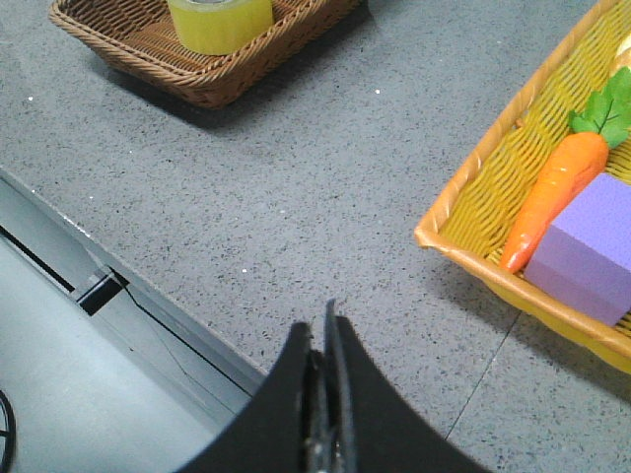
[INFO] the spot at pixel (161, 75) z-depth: 42 centimeters
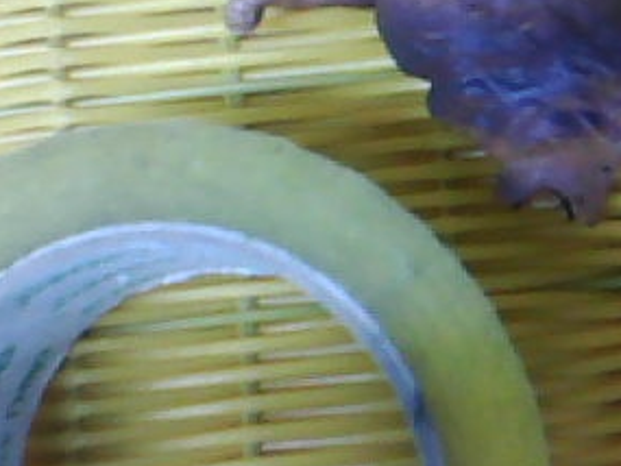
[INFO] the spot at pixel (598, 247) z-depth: 20 centimeters
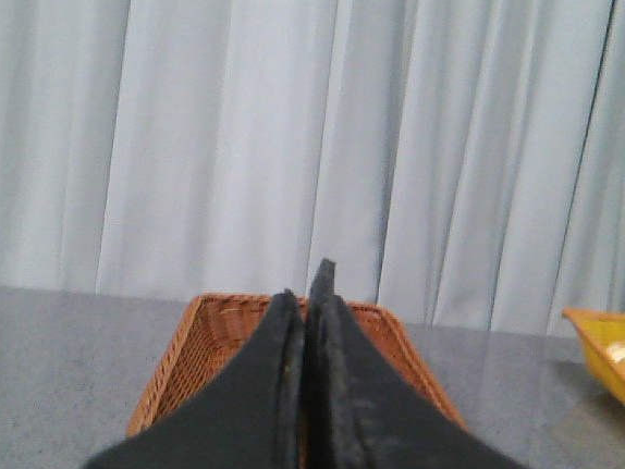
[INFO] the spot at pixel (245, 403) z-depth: 7 centimeters
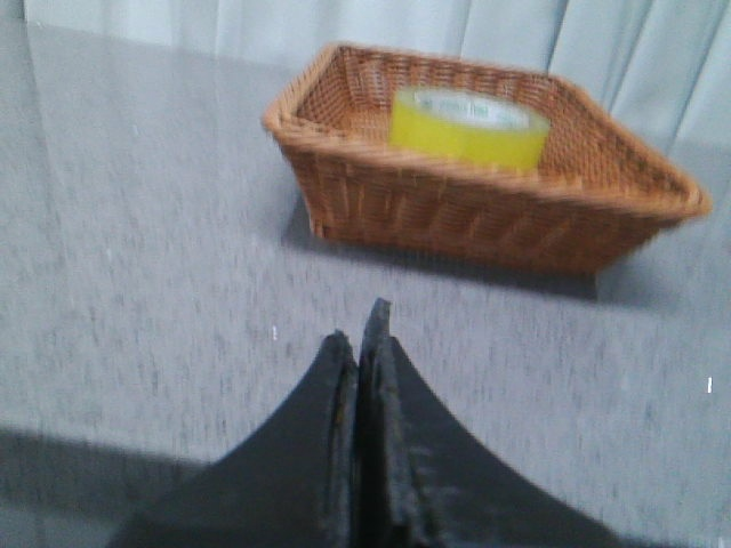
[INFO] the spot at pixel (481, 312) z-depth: 29 centimeters
